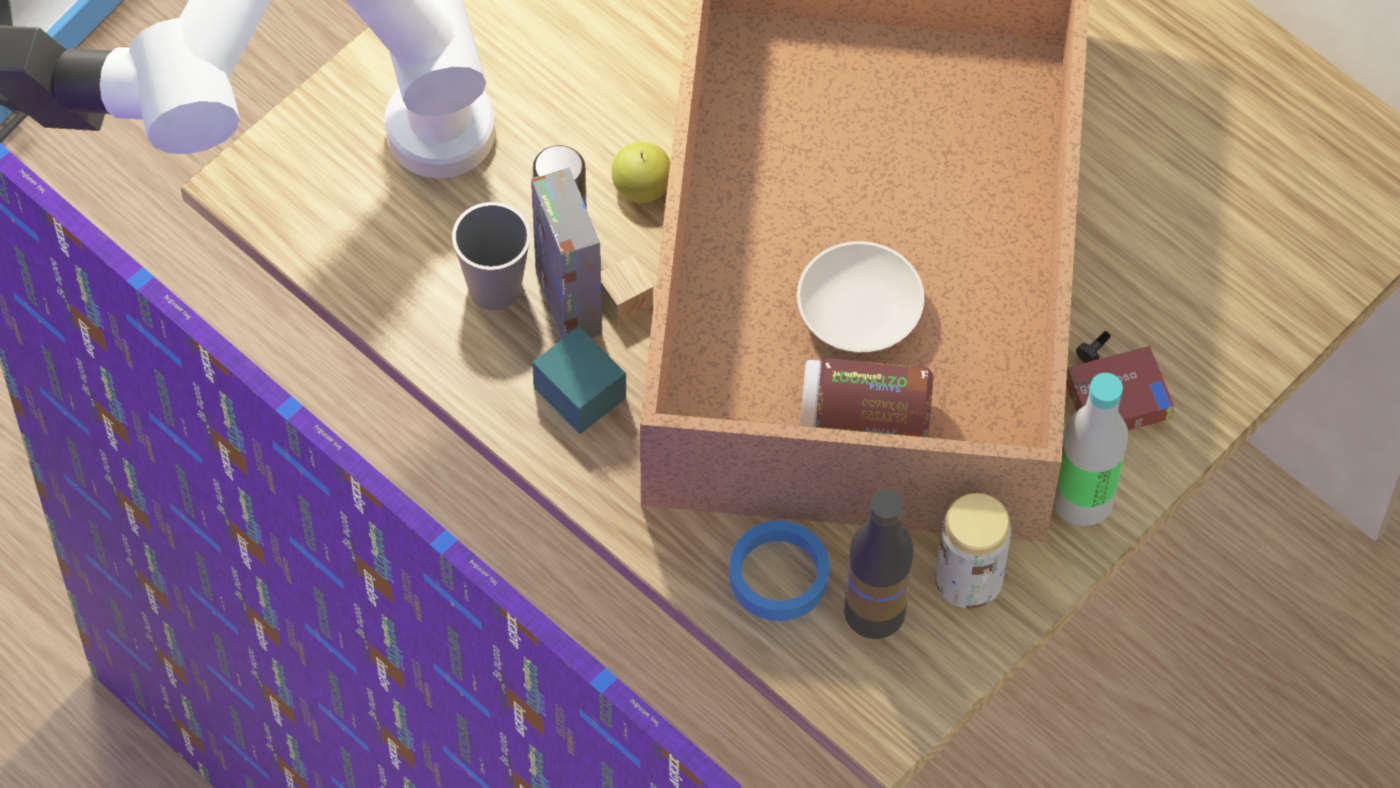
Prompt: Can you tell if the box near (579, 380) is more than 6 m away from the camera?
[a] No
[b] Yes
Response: [a]

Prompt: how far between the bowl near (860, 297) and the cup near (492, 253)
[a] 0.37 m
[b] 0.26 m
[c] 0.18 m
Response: [a]

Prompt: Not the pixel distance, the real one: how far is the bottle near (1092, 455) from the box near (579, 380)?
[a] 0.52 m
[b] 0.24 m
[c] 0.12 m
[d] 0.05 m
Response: [a]

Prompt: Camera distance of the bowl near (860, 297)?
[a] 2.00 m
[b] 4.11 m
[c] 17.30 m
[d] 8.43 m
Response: [b]

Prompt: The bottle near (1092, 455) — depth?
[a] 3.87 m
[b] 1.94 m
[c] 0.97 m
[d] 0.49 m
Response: [a]

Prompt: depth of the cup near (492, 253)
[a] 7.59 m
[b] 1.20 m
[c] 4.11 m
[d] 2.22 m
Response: [c]

